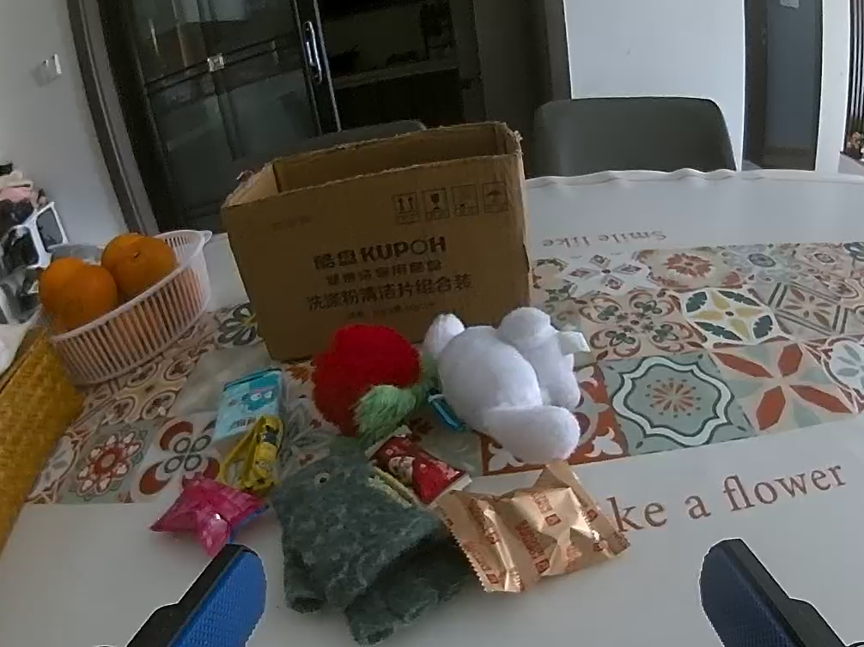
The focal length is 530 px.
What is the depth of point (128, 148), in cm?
140.3
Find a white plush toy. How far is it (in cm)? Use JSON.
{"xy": [509, 381], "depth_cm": 31.5}
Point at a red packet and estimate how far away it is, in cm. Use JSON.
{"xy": [209, 509], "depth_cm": 28.6}
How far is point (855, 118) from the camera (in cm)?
202.1
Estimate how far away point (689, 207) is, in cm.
63.6
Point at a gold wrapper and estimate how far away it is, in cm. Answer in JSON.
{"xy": [548, 529], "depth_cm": 25.3}
